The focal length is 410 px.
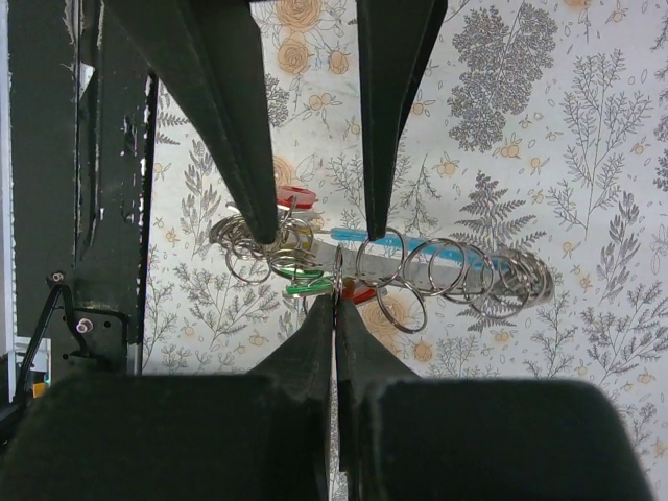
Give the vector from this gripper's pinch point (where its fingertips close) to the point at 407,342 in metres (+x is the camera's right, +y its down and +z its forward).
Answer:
(0.071, 0.070, 0.262)

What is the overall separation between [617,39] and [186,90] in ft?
1.346

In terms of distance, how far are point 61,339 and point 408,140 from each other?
0.386 m

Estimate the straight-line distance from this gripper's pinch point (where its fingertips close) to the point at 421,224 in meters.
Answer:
0.254

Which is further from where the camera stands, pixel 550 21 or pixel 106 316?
pixel 106 316

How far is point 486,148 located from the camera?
37.2 cm

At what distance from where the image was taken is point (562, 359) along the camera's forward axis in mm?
418

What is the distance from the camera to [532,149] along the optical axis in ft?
1.222

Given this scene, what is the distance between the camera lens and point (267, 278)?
389mm

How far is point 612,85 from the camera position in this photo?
361 mm

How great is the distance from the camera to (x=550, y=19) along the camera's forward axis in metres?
0.349

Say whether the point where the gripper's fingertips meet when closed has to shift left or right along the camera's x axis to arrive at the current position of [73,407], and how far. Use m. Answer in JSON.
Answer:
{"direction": "left", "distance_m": 0.021}

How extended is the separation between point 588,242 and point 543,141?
10.9 centimetres

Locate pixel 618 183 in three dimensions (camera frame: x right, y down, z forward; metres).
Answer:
(0.264, -0.068, 0.380)

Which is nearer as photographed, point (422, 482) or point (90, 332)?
point (422, 482)

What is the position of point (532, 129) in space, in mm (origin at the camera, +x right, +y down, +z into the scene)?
(177, -114, 369)

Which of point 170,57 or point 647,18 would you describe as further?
point 647,18

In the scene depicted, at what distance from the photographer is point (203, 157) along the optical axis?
0.371 m

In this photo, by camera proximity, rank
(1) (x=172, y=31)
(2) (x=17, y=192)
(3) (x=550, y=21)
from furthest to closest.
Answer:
(2) (x=17, y=192), (3) (x=550, y=21), (1) (x=172, y=31)

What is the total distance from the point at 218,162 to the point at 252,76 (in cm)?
3.1

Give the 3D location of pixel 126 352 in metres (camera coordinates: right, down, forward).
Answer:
(-0.212, 0.097, 0.407)

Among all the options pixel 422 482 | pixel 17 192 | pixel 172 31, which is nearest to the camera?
pixel 422 482

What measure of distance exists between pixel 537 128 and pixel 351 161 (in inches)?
6.75

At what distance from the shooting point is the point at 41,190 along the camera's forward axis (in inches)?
14.67

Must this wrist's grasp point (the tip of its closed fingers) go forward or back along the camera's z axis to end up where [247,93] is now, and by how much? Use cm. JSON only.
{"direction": "back", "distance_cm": 3.5}

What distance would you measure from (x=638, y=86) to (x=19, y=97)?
21.63 inches

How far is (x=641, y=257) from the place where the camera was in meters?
0.395
